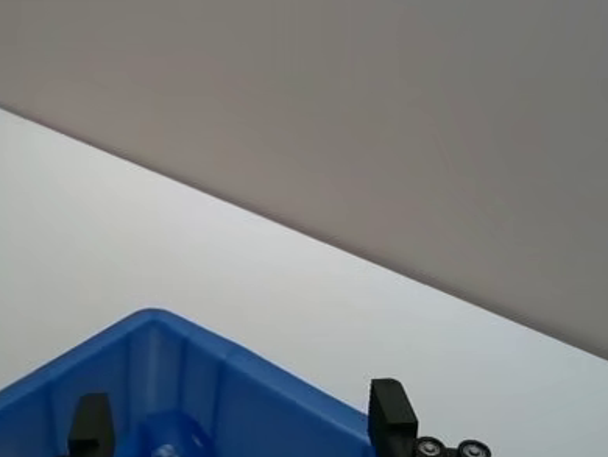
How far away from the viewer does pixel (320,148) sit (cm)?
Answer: roughly 51.2 cm
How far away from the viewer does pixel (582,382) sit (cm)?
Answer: roughly 42.0 cm
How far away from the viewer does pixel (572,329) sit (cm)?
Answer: roughly 46.3 cm
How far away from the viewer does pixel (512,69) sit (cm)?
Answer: roughly 42.2 cm
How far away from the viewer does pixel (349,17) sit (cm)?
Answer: roughly 46.2 cm
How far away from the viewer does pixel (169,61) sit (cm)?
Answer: roughly 55.6 cm
